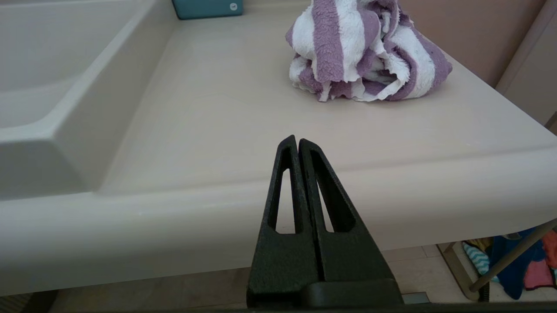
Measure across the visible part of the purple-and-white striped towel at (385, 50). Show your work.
True size ≈ 13.7 cm
Edge pixels: (294, 50), (440, 50)
Apparent size = 440 - 294 = 146 px
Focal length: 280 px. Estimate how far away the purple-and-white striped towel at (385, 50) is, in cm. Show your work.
Distance = focal length × true size / apparent size = 280 × 13.7 / 146 = 26.3 cm
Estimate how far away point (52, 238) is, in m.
0.180
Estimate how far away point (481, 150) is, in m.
0.216
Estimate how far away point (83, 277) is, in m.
0.199
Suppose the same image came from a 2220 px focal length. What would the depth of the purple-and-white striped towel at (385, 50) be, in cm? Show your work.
Distance = focal length × true size / apparent size = 2220 × 13.7 / 146 = 208.3 cm
